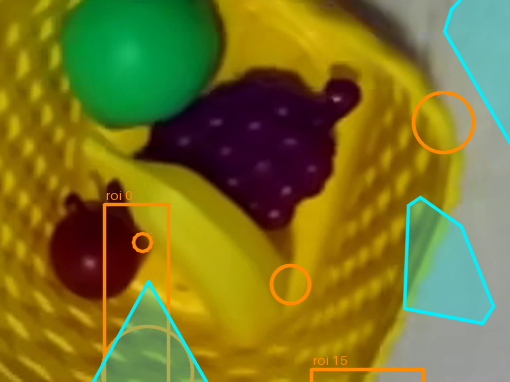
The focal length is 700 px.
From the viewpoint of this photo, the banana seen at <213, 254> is 26.2 cm away.
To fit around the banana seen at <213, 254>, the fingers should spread 3.3 cm.
